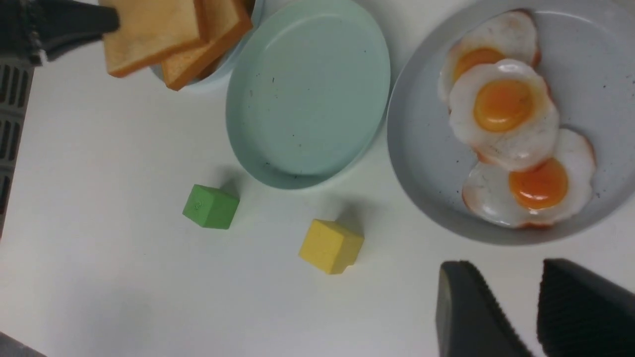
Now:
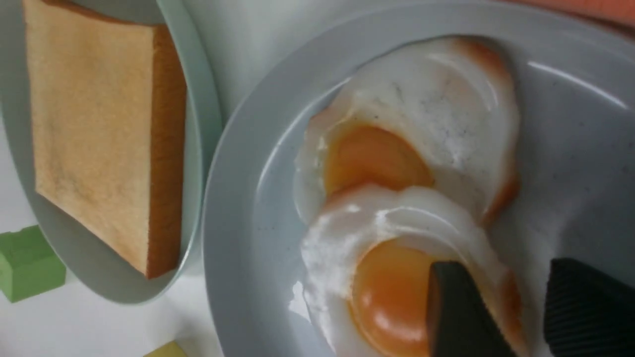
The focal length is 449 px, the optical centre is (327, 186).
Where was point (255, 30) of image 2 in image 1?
[411, 32]
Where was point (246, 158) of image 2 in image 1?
[410, 79]
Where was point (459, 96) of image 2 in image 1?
[516, 26]
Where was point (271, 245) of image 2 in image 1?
[419, 123]
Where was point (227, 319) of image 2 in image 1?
[396, 161]
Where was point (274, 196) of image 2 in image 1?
[423, 97]
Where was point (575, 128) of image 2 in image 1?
[559, 31]
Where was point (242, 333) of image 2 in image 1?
[403, 170]
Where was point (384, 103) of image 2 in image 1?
[484, 37]
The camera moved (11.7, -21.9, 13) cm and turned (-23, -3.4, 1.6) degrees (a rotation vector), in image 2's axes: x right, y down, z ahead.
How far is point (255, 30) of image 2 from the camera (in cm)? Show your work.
Match in image 1: (411, 32)
Lens distortion: small
Without the rotation = (411, 32) rotated by (23, 3.4, -1.6) degrees = (458, -226)
Shift in y = -226 - 30 = -256 px
Pixels from centre = -226 - 186 = -412 px
Depth = (focal length * move down - pixels from centre * move ahead) / shift = (449 * (-21.9) - (-412) * 13) / (-256) = (-9833.1 - (-5356)) / (-256) = -4477.1 / (-256) = 17.5 cm
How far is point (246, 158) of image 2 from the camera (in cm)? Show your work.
Match in image 1: (410, 79)
Lens distortion: small
Without the rotation = (410, 79) rotated by (23, 3.4, -1.6) degrees = (452, -152)
Shift in y = -152 - 158 = -310 px
Pixels from centre = -152 - 186 = -338 px
Depth = (focal length * move down - pixels from centre * move ahead) / shift = (449 * (-21.9) - (-338) * 13) / (-310) = (-9833.1 - (-4394)) / (-310) = -5439.1 / (-310) = 17.5 cm
